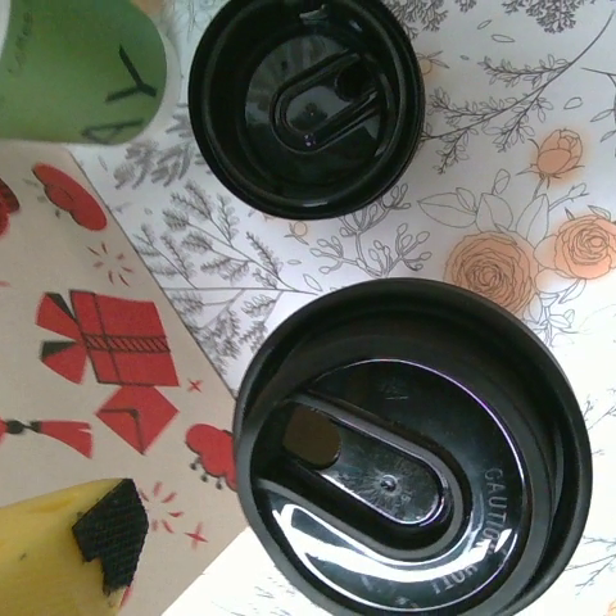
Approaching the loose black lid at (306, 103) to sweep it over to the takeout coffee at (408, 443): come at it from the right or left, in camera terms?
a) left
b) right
a
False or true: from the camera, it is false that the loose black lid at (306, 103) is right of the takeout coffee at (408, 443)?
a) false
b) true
b
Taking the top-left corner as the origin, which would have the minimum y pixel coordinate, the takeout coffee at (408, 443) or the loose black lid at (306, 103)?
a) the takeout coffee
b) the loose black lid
b
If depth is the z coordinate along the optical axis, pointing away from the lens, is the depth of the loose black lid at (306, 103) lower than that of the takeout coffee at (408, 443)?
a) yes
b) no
b
